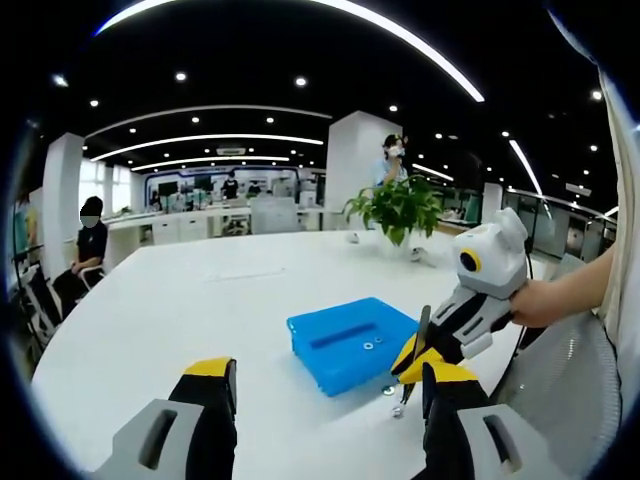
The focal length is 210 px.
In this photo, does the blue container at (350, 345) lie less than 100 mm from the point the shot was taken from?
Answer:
no
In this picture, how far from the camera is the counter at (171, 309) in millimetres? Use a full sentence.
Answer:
The depth at the counter at (171, 309) is 348 mm.
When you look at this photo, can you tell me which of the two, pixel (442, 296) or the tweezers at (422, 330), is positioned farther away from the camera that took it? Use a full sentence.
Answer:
Of pixel (442, 296) and the tweezers at (422, 330), the camera is farther from pixel (442, 296).
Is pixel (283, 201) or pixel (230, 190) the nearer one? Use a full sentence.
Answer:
Out of pixel (283, 201) and pixel (230, 190), closest to the camera is pixel (283, 201).
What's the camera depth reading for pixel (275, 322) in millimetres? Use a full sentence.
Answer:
Measured from the camera, pixel (275, 322) is 367 mm away.
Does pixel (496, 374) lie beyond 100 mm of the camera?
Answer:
yes
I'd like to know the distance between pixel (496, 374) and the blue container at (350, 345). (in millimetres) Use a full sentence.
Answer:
Pixel (496, 374) and the blue container at (350, 345) are 253 mm apart.
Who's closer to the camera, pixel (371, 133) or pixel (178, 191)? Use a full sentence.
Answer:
Of pixel (371, 133) and pixel (178, 191), nearest the camera position is pixel (371, 133).
